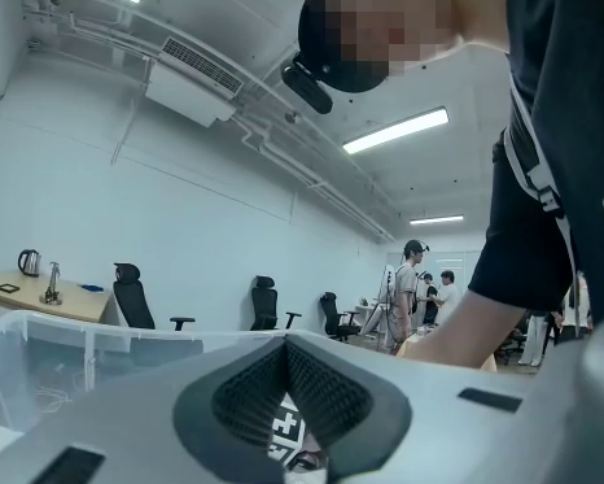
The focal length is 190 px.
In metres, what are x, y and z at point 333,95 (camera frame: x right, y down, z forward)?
(0.452, -1.946, 2.235)

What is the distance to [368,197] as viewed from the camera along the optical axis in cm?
444.0

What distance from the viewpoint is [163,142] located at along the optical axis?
1790mm

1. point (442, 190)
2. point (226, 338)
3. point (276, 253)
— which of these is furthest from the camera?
point (442, 190)

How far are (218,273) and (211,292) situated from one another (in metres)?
0.250

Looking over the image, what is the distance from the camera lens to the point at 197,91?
1.494m

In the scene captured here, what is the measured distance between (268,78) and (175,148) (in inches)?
54.48

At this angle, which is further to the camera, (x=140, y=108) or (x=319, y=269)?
(x=319, y=269)

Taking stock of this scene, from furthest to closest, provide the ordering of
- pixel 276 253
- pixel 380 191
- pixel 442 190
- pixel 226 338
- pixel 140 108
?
pixel 442 190
pixel 380 191
pixel 276 253
pixel 140 108
pixel 226 338

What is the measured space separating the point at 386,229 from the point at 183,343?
5519 mm

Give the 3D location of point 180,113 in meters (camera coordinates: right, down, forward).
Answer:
(-1.377, -1.494, 1.763)

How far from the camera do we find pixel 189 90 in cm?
146.7

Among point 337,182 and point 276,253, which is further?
point 337,182

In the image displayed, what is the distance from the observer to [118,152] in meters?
1.436

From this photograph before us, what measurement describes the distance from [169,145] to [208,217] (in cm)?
98.1

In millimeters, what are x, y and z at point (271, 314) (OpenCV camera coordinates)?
(-397, 971, 2493)

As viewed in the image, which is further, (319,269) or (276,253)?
(319,269)

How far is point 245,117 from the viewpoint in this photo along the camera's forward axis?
1980 millimetres

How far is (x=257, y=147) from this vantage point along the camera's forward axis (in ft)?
7.644

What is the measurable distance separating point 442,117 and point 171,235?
3015mm

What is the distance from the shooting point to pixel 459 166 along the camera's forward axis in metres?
3.189

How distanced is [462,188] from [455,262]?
1.783m

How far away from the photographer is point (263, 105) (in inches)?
86.63
